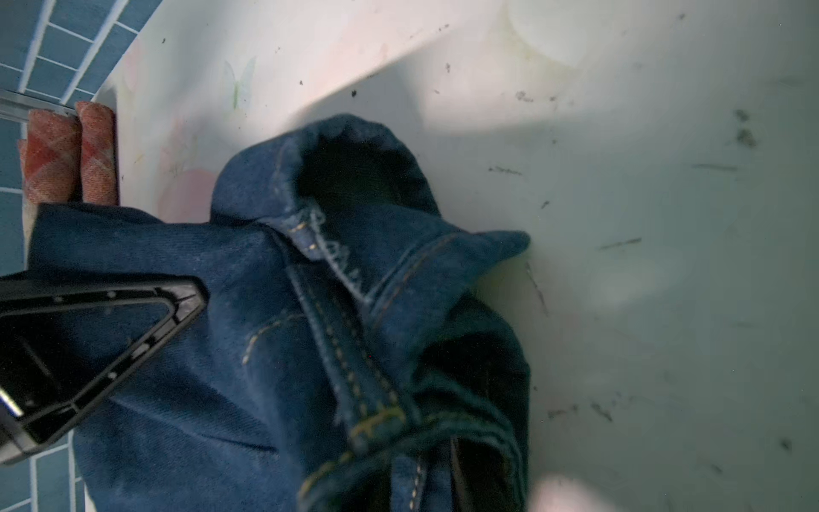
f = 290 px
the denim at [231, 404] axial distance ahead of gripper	0.027 meters
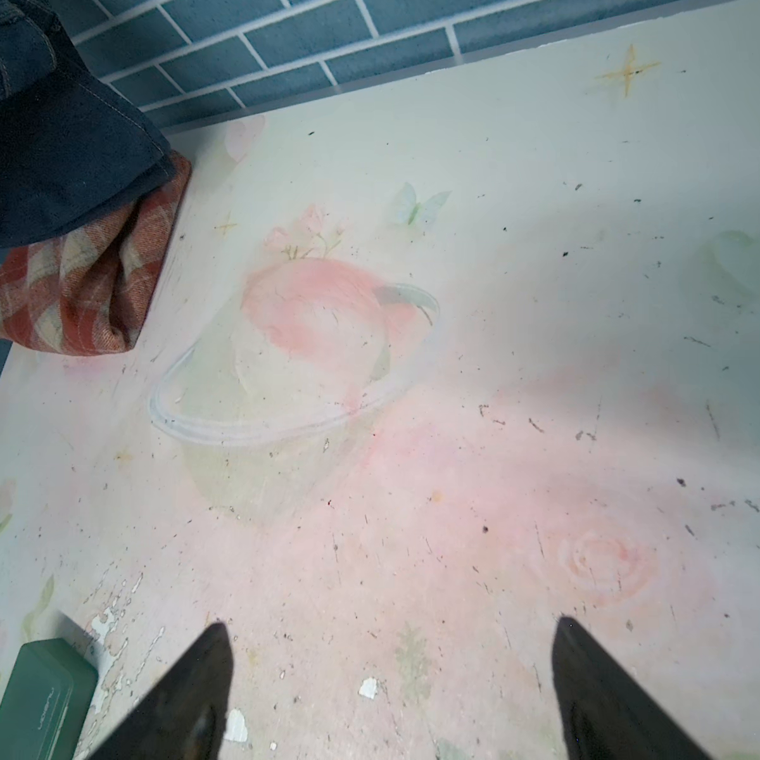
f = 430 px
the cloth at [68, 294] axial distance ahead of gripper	0.319 meters
